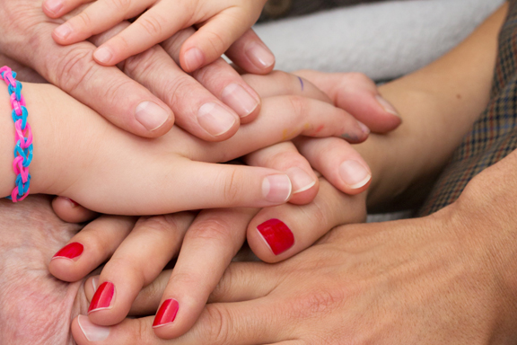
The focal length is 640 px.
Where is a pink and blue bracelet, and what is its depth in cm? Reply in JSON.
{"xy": [21, 136], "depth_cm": 25.4}
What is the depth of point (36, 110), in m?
0.27
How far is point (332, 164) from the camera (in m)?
0.32
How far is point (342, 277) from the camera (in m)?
0.28
